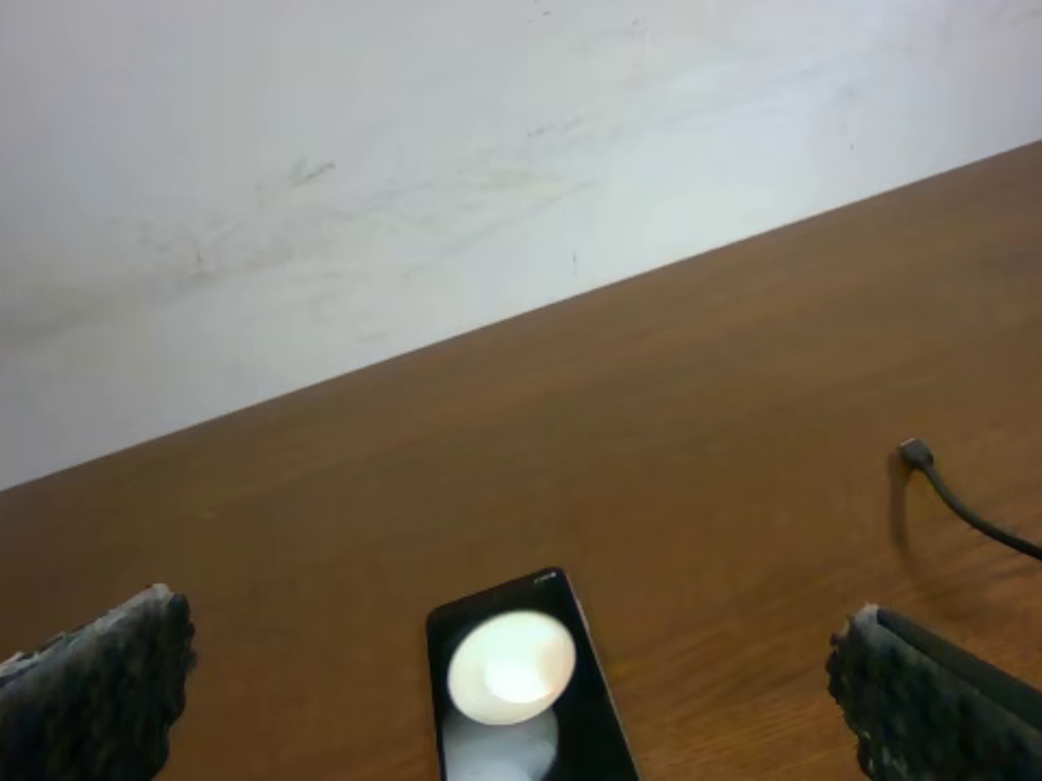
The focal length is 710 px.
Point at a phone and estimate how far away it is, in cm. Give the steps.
Position in the image: (567, 745)
Edges: (437, 726), (602, 671)
Span in the image = sqrt((602 - 437)^2 + (726 - 671)^2) = 174 px
True span: about 7.1 cm
Distance from the camera = focal length * true span / span in the image = 710 * 7.1 / 174 = 29.0 cm
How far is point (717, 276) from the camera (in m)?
0.585
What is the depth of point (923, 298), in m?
0.469
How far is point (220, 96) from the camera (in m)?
0.525
